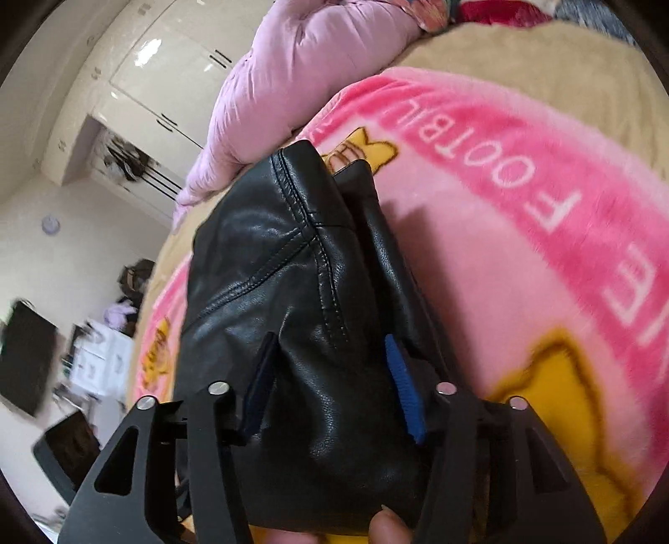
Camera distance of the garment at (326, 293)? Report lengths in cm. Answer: ~12.2 centimeters
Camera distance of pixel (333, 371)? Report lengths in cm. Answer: ~10.3 centimeters
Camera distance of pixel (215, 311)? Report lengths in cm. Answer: ~16.2 centimeters
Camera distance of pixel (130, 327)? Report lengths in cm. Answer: ~148.8 centimeters
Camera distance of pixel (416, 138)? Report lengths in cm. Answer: ~24.8 centimeters
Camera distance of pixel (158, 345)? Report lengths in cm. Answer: ~53.6 centimeters
